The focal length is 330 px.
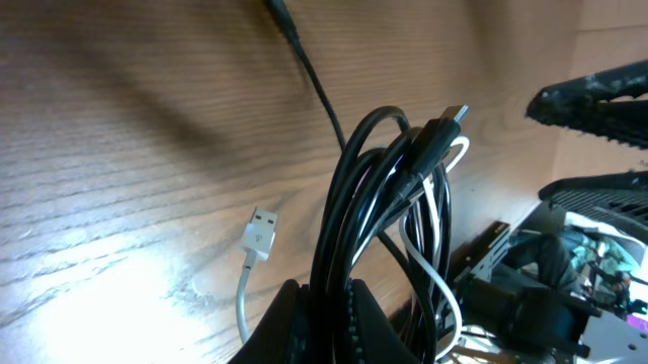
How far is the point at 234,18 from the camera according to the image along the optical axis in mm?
189

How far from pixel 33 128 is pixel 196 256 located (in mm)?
104

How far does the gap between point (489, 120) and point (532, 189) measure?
35.7 centimetres

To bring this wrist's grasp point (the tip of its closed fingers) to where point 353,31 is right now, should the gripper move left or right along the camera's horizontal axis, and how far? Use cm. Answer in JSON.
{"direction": "right", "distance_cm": 2.2}

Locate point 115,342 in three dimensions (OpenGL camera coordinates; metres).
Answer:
(-0.116, -0.088, -0.180)

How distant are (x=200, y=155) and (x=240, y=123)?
0.03 m

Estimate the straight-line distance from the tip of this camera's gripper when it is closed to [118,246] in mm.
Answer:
132

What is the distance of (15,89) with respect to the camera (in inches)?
5.21

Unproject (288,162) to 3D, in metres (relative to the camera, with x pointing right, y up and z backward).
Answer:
(-0.028, 0.015, -0.238)

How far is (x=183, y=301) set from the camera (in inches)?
8.01

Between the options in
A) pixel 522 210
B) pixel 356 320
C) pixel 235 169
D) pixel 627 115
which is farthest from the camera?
pixel 522 210

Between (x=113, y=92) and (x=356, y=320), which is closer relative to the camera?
(x=356, y=320)

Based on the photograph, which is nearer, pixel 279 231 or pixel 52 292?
pixel 52 292

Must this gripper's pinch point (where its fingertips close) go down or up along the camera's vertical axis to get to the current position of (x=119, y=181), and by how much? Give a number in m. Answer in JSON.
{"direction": "up", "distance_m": 0.034}

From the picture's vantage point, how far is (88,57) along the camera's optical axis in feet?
0.48

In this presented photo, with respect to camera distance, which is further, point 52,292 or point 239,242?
point 239,242

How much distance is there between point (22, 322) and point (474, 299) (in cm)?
44.7

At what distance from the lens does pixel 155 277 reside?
188 millimetres

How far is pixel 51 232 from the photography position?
150mm

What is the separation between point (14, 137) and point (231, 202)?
4.25 inches

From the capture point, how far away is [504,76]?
19.31 inches

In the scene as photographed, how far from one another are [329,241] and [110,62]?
0.14m

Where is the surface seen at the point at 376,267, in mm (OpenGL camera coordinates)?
(53, -90, -349)

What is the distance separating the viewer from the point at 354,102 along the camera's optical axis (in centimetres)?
27.4

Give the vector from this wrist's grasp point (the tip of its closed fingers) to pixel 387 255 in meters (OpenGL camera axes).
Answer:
(0.067, -0.045, -0.263)

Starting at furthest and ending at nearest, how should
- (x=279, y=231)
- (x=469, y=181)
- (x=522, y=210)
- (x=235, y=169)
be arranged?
1. (x=522, y=210)
2. (x=469, y=181)
3. (x=279, y=231)
4. (x=235, y=169)

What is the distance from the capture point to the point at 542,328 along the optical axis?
1.194ft
